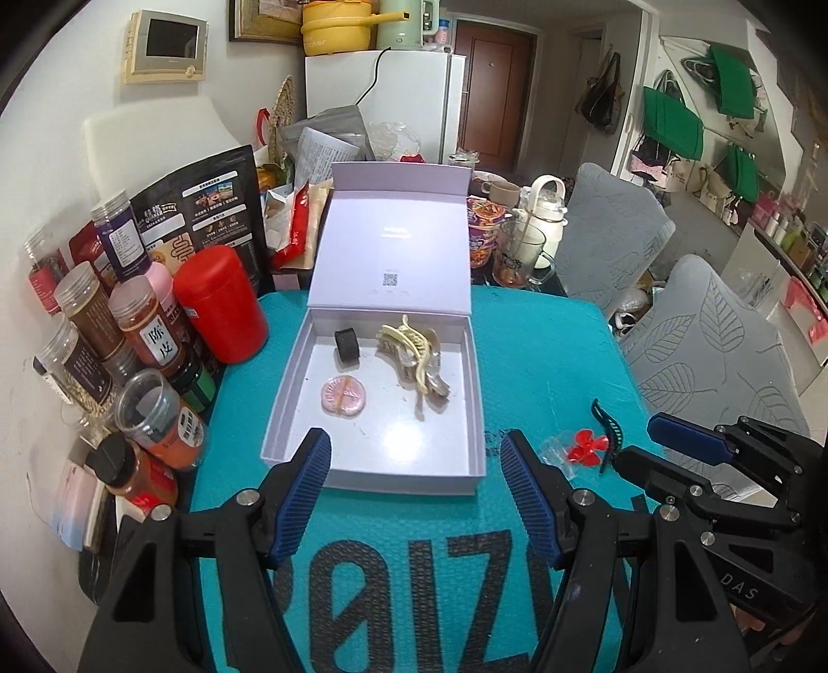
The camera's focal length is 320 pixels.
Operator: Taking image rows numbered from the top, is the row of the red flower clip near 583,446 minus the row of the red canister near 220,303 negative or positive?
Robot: positive
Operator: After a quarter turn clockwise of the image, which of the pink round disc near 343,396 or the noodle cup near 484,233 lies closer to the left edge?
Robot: the pink round disc
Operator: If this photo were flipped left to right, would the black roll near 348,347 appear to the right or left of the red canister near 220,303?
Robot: left
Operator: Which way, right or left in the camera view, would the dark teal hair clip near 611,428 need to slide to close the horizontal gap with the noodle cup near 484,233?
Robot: left
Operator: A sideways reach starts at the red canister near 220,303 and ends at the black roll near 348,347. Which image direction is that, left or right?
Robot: right
